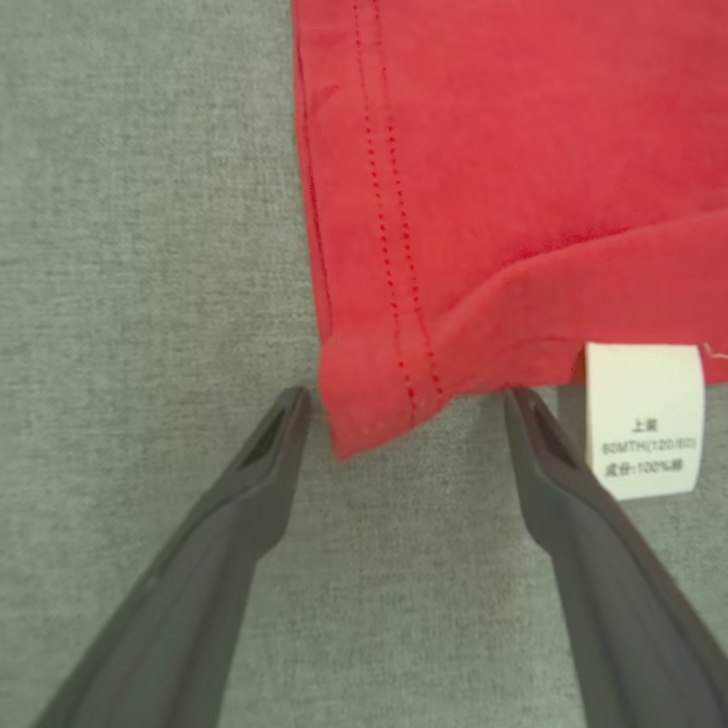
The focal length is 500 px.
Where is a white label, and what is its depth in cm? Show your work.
Pixel: (643, 375)
Endpoints: (645, 345), (645, 496)
Span in the image = 496 − 345 = 151 px
True span ≈ 3.1 cm
Distance = focal length × true span ÷ span in the image = 500 × 3.1 ÷ 151 = 10.3 cm
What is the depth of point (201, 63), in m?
0.104
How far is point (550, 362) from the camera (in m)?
0.102
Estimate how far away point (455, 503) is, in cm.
10.2
